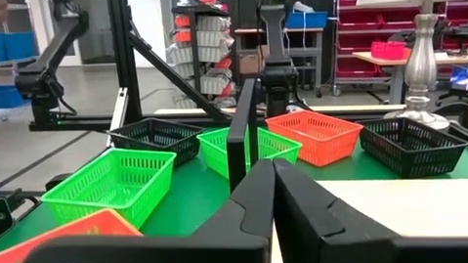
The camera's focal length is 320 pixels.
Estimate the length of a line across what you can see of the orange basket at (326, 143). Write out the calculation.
Real span ≈ 16.0 cm
Edges: (267, 125), (353, 149)
Span in the image = √((353 − 267)² + (149 − 125)²) = 89 px
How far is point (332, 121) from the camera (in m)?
0.61
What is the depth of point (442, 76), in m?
3.71
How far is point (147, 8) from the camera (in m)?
5.04
